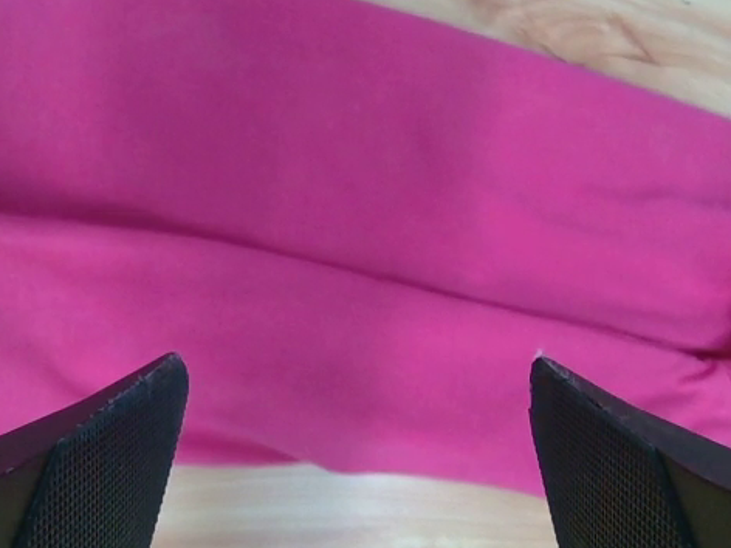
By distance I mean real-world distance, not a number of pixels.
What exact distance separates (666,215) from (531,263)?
77mm

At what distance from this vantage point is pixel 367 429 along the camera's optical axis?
27.8 centimetres

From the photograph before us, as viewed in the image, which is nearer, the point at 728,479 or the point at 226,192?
the point at 728,479

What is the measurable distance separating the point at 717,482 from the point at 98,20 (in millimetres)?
226

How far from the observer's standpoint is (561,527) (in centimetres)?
12.2

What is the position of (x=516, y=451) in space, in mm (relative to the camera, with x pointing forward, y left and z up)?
(300, -75, -89)

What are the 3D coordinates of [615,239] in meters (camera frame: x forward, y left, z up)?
(0.297, -0.123, 0.017)

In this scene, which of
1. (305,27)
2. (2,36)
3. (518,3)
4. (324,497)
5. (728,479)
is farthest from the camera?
(324,497)

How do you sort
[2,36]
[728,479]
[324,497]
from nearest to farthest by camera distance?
[728,479] → [2,36] → [324,497]

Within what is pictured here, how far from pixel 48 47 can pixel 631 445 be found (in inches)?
8.55

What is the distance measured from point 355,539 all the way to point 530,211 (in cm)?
18.2

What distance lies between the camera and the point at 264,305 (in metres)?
0.250

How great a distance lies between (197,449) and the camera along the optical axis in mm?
257

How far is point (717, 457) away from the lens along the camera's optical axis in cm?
8.5

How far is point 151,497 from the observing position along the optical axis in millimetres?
121

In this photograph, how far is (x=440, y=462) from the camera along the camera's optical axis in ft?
0.959

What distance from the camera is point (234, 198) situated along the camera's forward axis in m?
0.240

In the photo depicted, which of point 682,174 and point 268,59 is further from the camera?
point 682,174

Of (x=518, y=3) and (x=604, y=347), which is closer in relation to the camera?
(x=518, y=3)

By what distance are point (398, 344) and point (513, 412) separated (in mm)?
72

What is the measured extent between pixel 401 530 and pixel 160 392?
216 millimetres

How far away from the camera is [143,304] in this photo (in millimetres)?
232

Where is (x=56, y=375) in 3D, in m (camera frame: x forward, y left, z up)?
(0.229, 0.119, -0.039)
